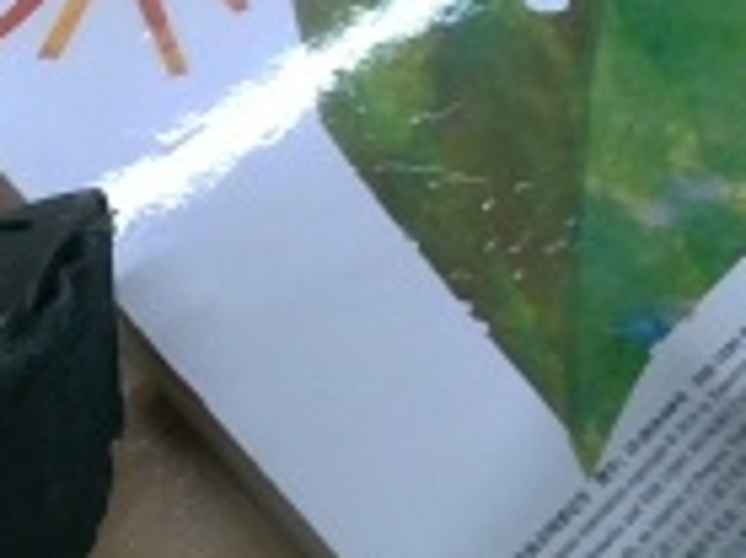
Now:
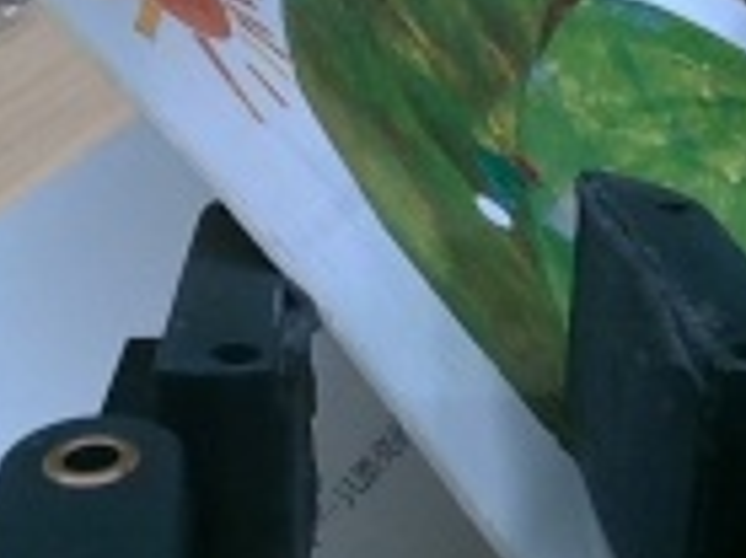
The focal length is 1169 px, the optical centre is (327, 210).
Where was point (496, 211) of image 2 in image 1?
moved
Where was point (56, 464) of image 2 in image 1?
on the gripper
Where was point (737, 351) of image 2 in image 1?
on the gripper
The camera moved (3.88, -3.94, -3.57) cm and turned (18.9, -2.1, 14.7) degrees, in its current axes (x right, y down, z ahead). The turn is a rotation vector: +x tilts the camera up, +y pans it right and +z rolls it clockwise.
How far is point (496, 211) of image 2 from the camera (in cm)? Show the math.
In image 1: it moved, so can't triangulate
Depth ≈ 13.9 cm
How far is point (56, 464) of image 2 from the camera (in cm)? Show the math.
In image 1: it moves with the camera, so can't triangulate
Depth ≈ 7.0 cm
